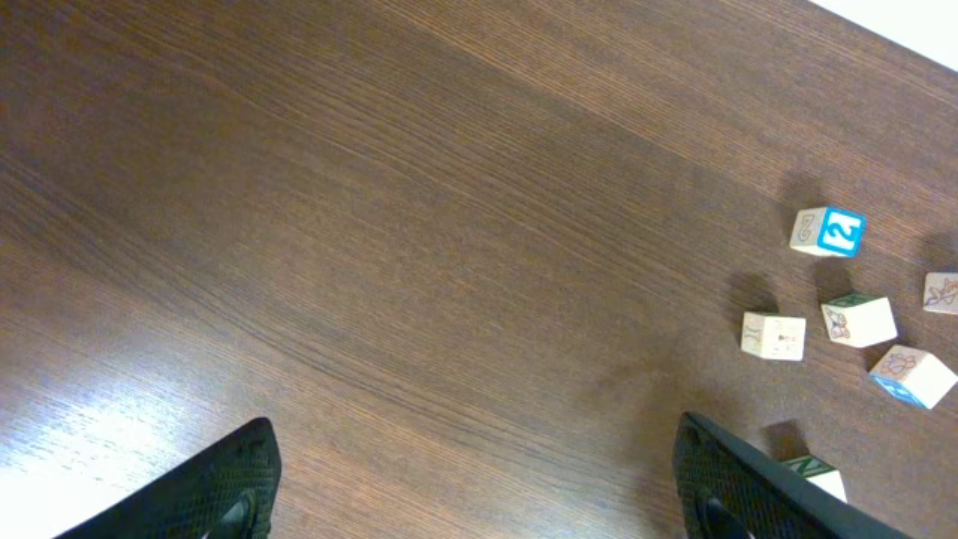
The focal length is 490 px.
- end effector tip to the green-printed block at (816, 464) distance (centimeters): 38.8
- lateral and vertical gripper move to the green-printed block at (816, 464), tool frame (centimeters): right by 25.5 / down by 22.0
